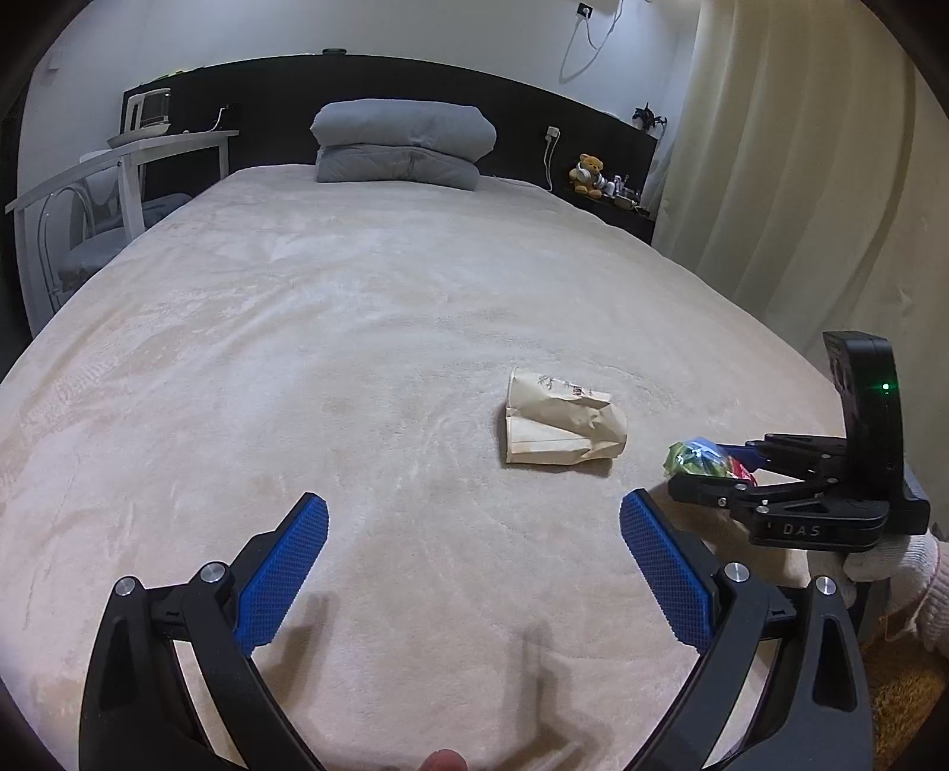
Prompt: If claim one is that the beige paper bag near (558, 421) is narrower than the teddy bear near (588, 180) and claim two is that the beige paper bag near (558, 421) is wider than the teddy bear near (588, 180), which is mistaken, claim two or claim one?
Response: Claim two

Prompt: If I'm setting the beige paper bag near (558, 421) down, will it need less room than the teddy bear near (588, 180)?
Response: Yes

